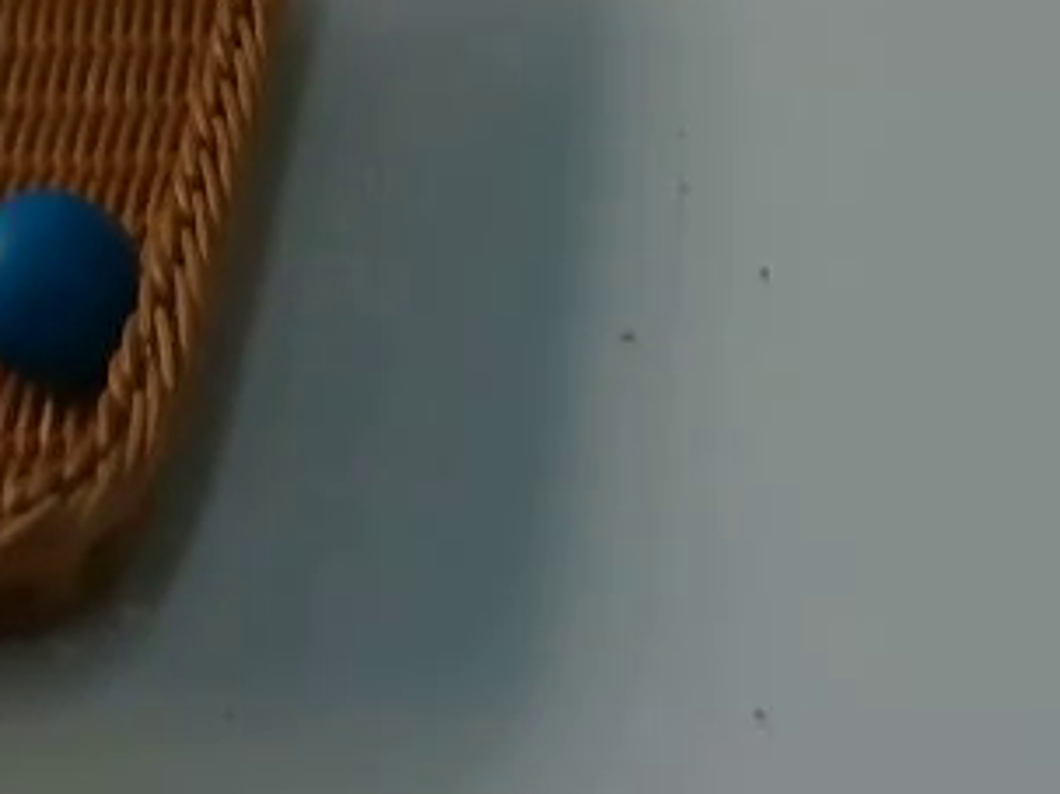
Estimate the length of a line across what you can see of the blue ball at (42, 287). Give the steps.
Real span: about 4.4 cm
Edge pixels: (9, 369), (79, 197)
Span in the image = sqrt((79 - 9)^2 + (369 - 197)^2) = 186 px
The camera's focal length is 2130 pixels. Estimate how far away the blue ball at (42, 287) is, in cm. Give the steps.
Distance = focal length * real span / span in the image = 2130 * 4.4 / 186 = 50.4 cm
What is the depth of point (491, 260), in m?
0.568
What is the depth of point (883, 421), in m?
0.527
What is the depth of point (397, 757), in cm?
47.0
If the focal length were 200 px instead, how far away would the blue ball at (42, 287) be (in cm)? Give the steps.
Distance = focal length * real span / span in the image = 200 * 4.4 / 186 = 4.7 cm
